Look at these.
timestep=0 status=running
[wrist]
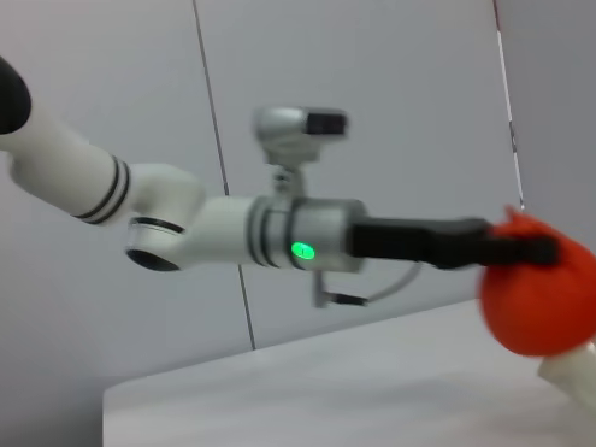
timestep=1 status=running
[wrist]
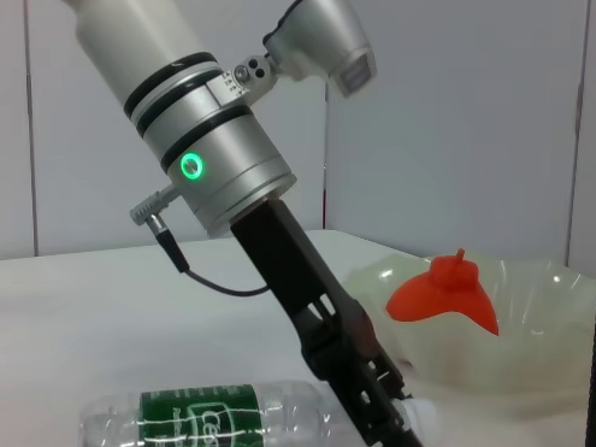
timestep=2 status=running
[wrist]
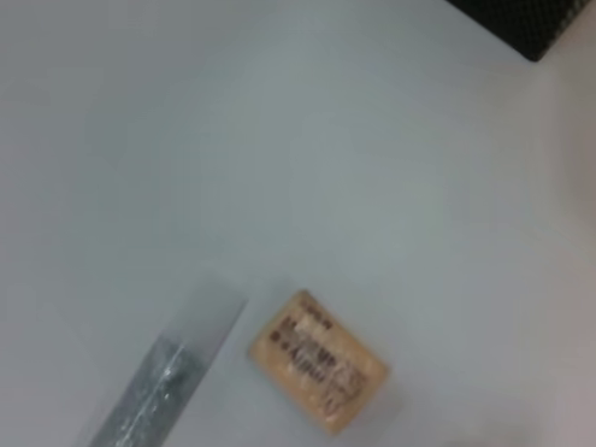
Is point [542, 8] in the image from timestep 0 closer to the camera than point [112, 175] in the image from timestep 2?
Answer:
no
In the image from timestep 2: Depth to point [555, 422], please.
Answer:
19.2 cm
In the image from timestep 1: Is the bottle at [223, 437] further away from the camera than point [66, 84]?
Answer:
no
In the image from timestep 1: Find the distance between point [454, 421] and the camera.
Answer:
46.9 cm
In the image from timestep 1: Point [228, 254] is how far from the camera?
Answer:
91.2 cm
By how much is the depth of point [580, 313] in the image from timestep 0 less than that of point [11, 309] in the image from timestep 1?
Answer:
15.4 cm
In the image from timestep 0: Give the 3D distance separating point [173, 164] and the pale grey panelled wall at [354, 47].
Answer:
27.7 cm
